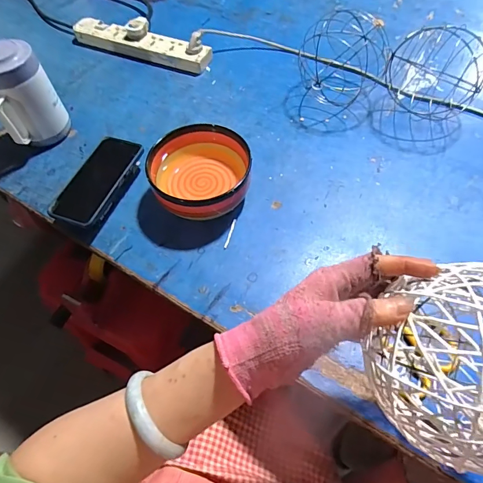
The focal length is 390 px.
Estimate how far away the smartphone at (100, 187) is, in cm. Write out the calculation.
Edge pixels: (124, 140), (68, 223)
Real size across the view ≈ 15.0 cm
Apparent size = √((124 - 68)² + (223 - 140)²) = 100 px
Distance from the camera = focal length × real size / apparent size = 390 × 15.0 / 100 = 58.5 cm
